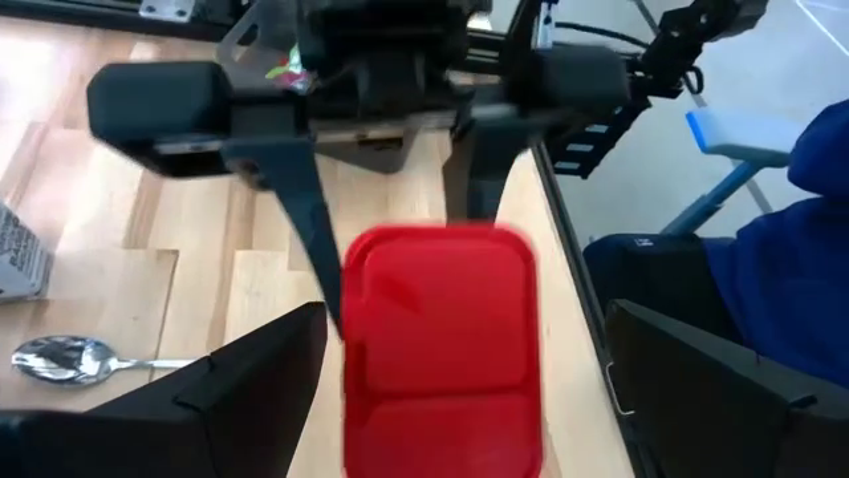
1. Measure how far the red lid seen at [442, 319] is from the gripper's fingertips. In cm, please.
Distance is 1.6 centimeters.
